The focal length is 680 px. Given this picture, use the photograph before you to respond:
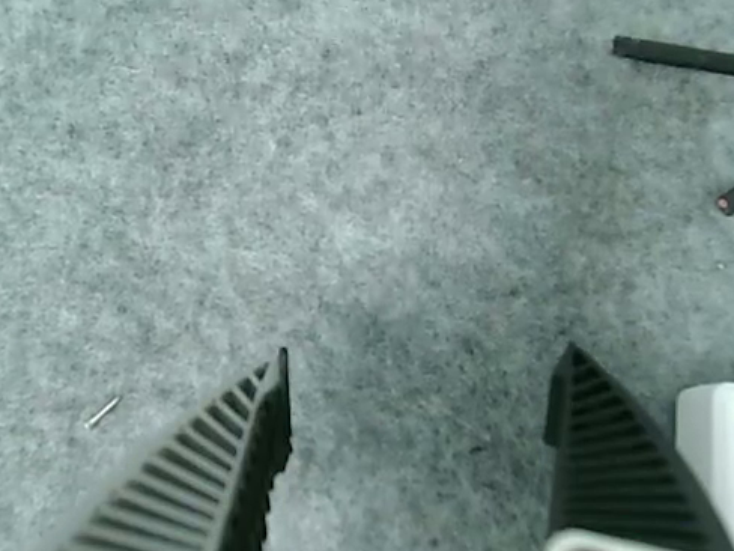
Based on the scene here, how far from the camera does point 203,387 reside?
0.481 ft

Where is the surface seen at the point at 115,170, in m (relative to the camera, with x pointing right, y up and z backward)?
(-0.057, 0.023, -0.152)

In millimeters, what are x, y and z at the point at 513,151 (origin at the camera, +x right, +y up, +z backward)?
(33, 28, -153)

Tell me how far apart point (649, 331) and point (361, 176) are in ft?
0.235

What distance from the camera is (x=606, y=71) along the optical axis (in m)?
0.154

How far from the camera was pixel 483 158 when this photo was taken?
153mm

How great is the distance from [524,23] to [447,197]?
1.72 inches

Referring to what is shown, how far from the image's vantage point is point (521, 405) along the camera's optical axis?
14.9 centimetres

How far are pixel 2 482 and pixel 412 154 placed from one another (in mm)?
112

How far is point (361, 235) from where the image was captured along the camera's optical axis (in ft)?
0.496

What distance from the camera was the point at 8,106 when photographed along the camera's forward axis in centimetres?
15.3

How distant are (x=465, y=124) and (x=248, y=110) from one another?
0.162 feet

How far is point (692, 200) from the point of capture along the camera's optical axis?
0.503ft

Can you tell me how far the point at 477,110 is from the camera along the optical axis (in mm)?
154

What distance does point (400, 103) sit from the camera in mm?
153

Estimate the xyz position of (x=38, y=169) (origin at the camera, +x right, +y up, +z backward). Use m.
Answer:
(-0.073, 0.024, -0.151)

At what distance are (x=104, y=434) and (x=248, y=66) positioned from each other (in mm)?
86

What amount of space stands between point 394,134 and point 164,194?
0.053 meters
